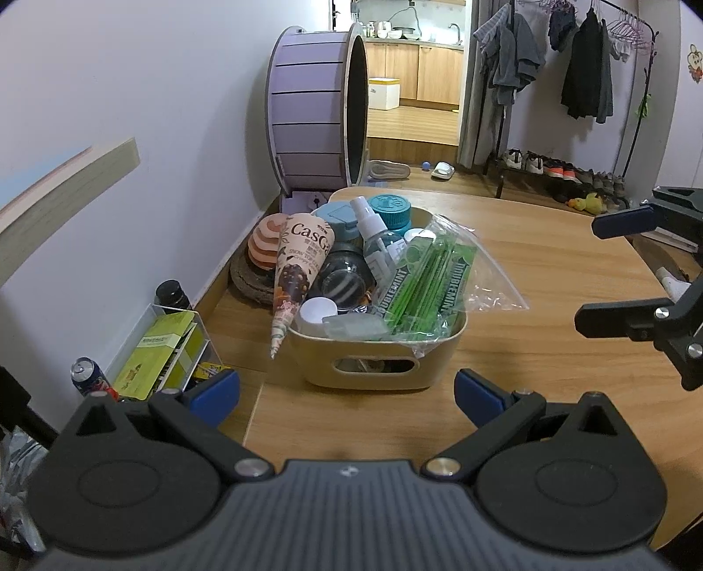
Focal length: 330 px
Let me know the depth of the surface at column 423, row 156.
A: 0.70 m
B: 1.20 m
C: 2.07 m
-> C: 2.07 m
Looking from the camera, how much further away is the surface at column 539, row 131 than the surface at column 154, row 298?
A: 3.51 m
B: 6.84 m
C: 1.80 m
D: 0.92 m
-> D: 0.92 m
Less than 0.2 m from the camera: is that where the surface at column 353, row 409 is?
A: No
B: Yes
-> A: No
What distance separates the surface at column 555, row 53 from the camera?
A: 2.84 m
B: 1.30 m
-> B: 1.30 m
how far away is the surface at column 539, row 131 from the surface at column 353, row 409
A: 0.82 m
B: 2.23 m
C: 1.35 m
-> B: 2.23 m
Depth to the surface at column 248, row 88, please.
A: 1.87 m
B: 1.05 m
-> B: 1.05 m
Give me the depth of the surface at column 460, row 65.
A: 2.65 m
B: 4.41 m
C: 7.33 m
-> A: 2.65 m
